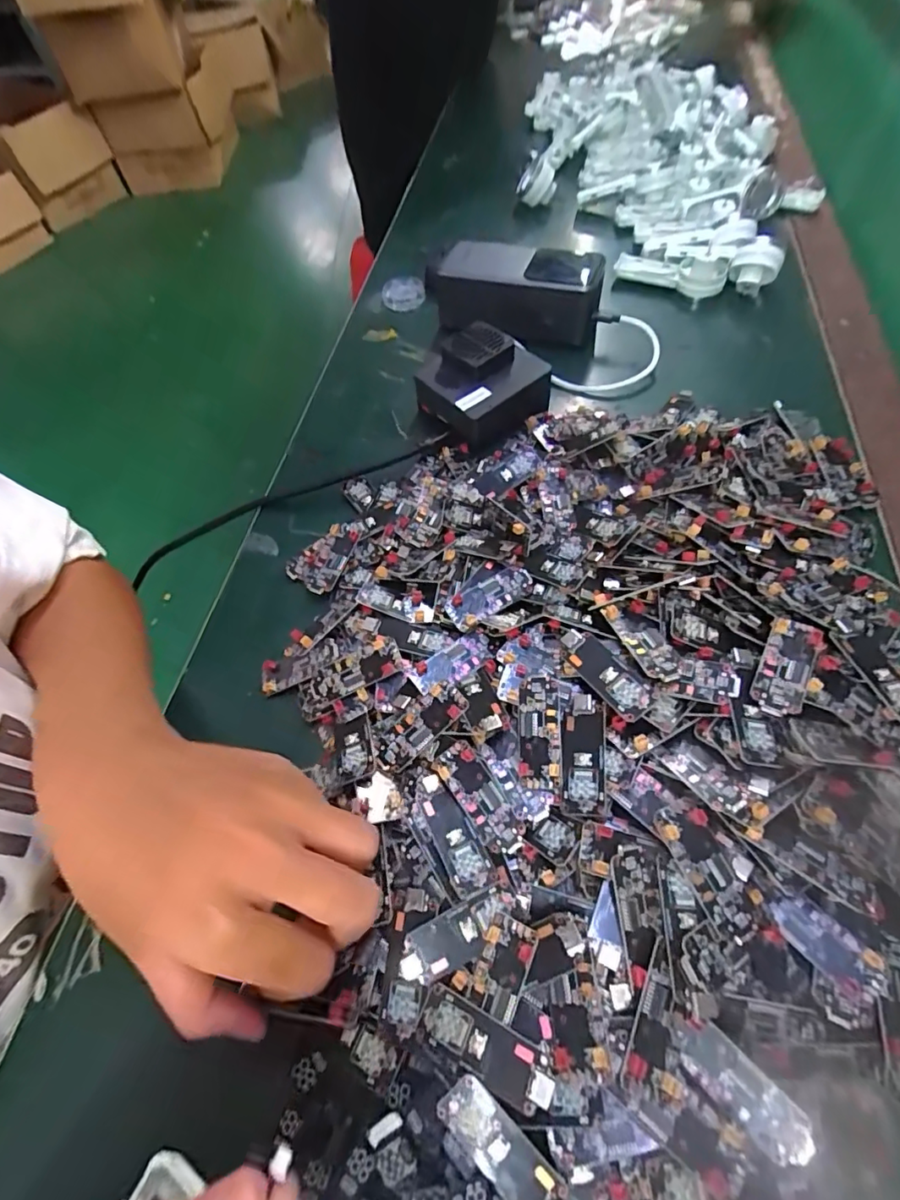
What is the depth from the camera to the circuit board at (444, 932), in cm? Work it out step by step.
Opposite edges: (398, 966), (501, 907)
Real size across the view ≈ 4.7 cm
Apparent size = √((501 - 398)² + (966 - 907)²) = 119 px
Focal length ≈ 530 px
Distance from the camera = focal length · real size / apparent size = 530 · 4.7 / 119 = 20.9 cm
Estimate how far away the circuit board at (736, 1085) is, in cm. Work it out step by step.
Opposite edges: (674, 1023), (811, 1160)
Real size across the view ≈ 6.7 cm
Apparent size = √((811 - 674)² + (1160 - 1023)²) = 194 px
Distance from the camera = focal length · real size / apparent size = 530 · 6.7 / 194 = 18.3 cm
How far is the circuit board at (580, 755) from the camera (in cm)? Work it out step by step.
Opposite edges: (583, 693), (583, 816)
Real size across the view ≈ 5.4 cm
Apparent size = 816 - 693 = 123 px
Distance from the camera = focal length · real size / apparent size = 530 · 5.4 / 123 = 23.3 cm
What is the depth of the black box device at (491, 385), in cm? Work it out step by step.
Opposite edges: (439, 339), (542, 413)
Real size across the view ≈ 9.1 cm
Apparent size = √((542 - 439)² + (413 - 339)²) = 127 px
Distance from the camera = focal length · real size / apparent size = 530 · 9.1 / 127 = 38.0 cm
